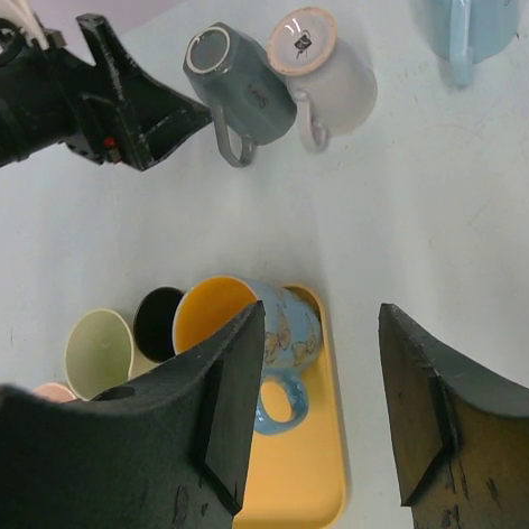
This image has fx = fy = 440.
To push the light blue mug at (472, 24) closer to the grey mug at (225, 66), which way in the camera image should the gripper shove it, right or left?
(a) right
(b) left
b
Would pulling the grey mug at (225, 66) toward the light blue mug at (472, 24) mean dragging it to the left in the image?
(a) yes
(b) no
b
